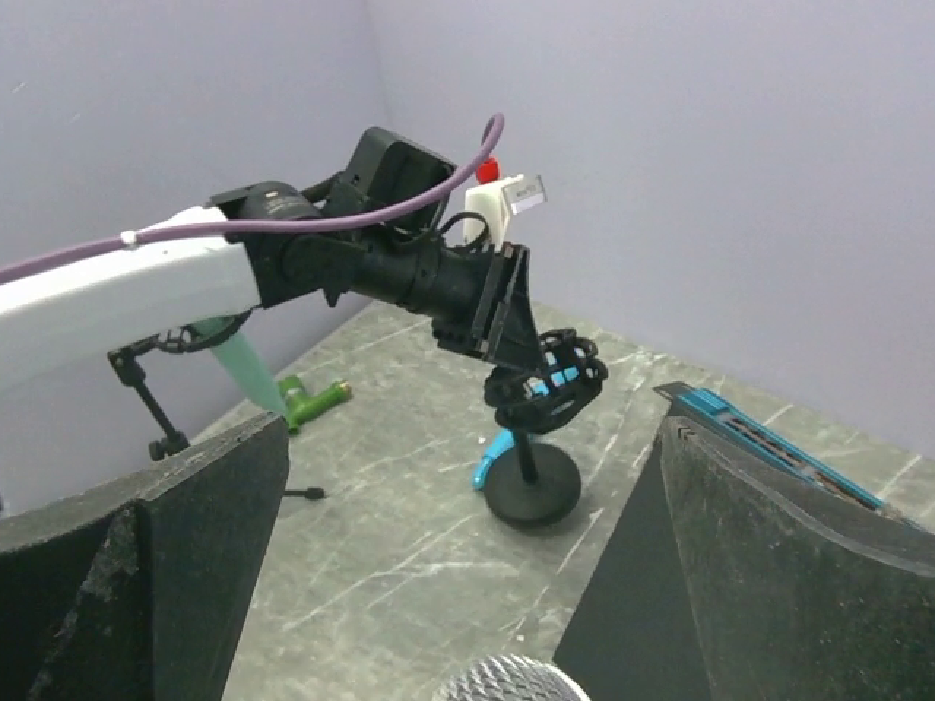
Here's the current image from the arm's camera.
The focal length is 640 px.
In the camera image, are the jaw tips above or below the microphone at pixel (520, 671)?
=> above
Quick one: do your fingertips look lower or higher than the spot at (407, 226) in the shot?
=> lower
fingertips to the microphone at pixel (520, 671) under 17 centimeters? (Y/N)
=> Y
